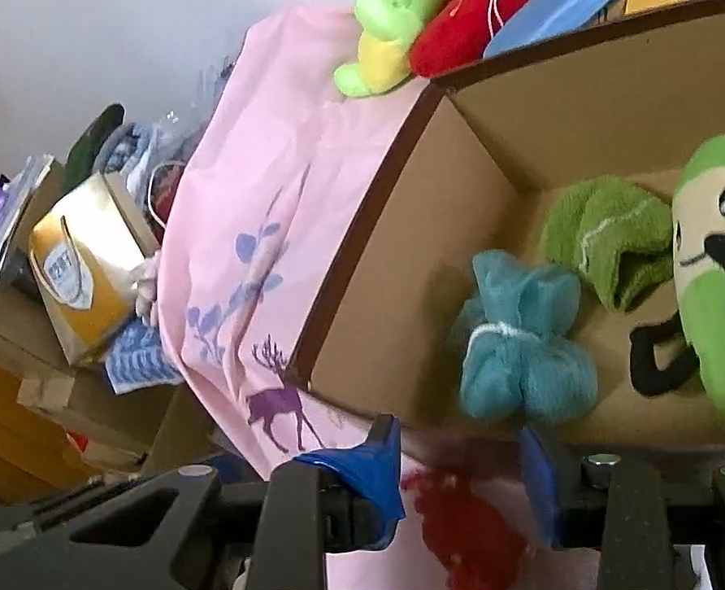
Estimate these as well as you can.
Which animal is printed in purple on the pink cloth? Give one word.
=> Deer
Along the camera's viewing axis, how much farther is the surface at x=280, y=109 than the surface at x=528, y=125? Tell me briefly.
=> 38.2 centimetres more distance.
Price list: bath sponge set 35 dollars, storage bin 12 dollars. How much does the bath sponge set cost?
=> 35 dollars
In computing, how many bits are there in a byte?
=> Eight bits
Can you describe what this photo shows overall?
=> A large open box on a pink cloth holds a teal mesh bundle, a fuzzy green item and a green and cream soft toy. More colourful items sit beyond the box, and there is a cluttered pile on the left. Dark gripper jaws with blue on them reach in from the bottom.
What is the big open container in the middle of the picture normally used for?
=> It is a cardboard box, used for storing or carrying things.
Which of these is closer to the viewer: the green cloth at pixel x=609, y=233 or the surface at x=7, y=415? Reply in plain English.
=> The green cloth at pixel x=609, y=233, by the look of it.
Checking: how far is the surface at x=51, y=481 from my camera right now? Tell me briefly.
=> 211.4 centimetres from the camera.
